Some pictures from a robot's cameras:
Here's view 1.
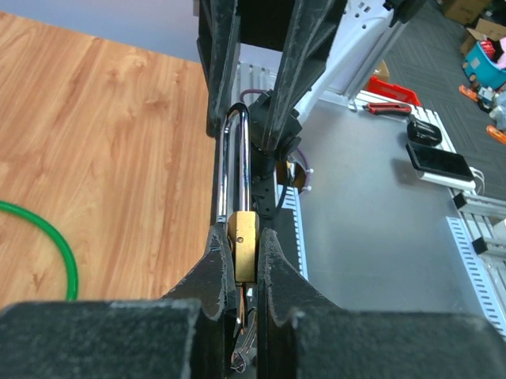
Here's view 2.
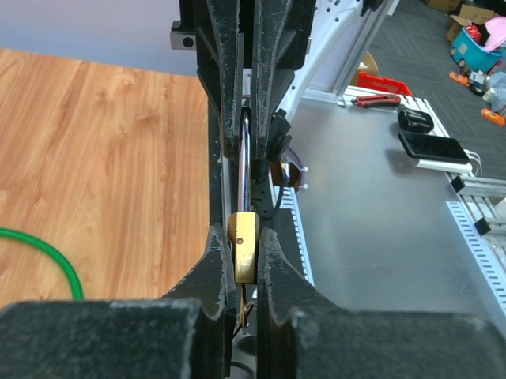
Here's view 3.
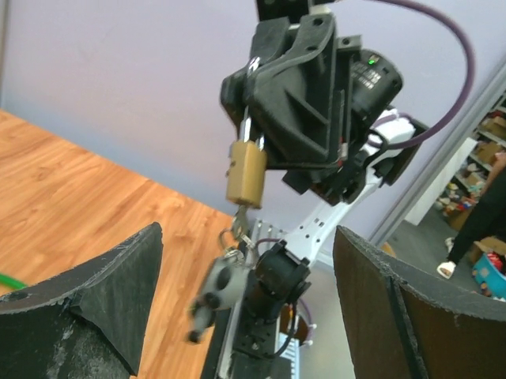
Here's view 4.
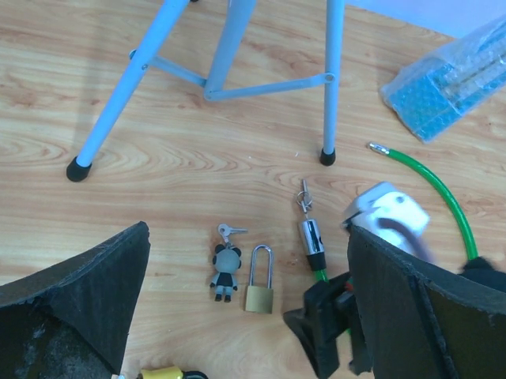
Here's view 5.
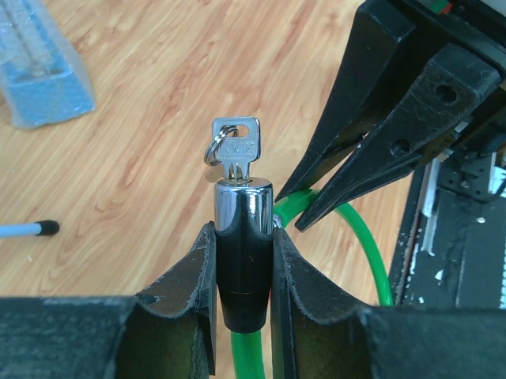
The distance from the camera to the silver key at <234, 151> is 12 centimeters.
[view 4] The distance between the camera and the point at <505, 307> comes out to 7 centimeters.
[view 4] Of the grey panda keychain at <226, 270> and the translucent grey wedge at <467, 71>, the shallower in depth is the grey panda keychain.
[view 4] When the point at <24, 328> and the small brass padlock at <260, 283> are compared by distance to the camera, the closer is the point at <24, 328>.
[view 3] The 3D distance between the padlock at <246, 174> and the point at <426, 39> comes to 70 centimeters.
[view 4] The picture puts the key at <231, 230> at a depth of 38 centimeters.
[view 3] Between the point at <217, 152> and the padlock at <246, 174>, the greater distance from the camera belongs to the point at <217, 152>.
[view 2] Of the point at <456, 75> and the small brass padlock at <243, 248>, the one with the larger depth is the point at <456, 75>.
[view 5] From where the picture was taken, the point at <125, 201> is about 44 centimeters away.
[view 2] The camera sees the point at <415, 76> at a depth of 294 centimeters.
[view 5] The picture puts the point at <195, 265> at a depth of 10 centimeters.
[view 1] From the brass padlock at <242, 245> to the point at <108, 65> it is 65 centimeters.
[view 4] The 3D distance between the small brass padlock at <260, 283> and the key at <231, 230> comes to 7 centimeters.
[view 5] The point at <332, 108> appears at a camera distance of 16 centimeters.
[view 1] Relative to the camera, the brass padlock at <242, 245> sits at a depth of 12 centimeters.
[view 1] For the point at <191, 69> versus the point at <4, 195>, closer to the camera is the point at <4, 195>.
